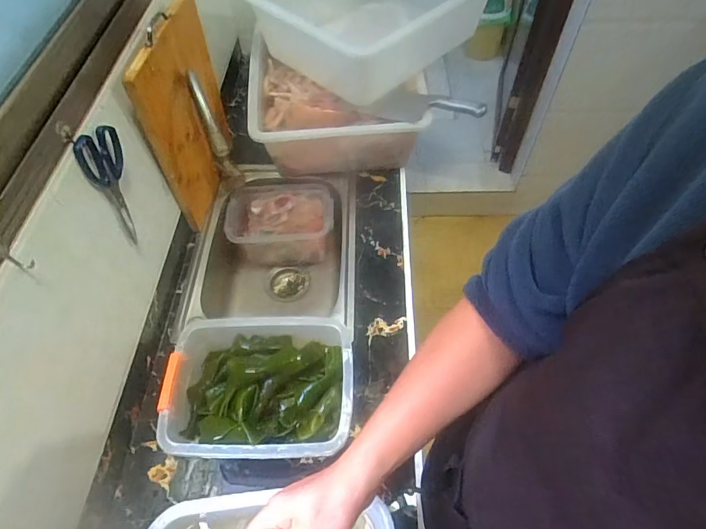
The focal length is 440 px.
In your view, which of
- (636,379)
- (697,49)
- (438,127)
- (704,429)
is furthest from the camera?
(438,127)

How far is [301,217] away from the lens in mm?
991

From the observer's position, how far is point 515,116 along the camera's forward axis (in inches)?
52.08

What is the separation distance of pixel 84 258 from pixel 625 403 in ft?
1.974

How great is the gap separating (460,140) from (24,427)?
4.715 feet

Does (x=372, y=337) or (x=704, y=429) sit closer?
(x=704, y=429)

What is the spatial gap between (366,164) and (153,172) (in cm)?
42.6

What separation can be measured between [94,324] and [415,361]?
1.436 feet

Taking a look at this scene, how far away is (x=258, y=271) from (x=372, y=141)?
1.310ft

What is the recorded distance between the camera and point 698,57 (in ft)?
3.609

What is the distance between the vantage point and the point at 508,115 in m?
1.327

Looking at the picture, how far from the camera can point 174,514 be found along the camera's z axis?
54.7 centimetres

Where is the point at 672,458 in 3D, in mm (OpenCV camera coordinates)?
(152, 92, 207)

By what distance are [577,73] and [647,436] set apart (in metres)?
1.104

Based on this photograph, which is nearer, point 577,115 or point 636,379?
point 636,379

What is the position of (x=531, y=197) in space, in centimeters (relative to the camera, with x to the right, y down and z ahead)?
(64.4, -24.1, 157.5)

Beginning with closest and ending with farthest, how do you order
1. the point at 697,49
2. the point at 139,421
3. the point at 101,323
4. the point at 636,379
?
the point at 636,379
the point at 101,323
the point at 139,421
the point at 697,49

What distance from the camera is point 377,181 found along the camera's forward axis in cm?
94.9

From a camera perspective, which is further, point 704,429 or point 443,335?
point 443,335

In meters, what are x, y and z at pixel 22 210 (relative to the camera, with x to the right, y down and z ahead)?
(-0.362, -0.059, 0.477)

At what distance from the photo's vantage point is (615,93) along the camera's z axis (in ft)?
3.820

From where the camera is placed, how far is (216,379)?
62.8 centimetres

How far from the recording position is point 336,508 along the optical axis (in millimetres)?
384
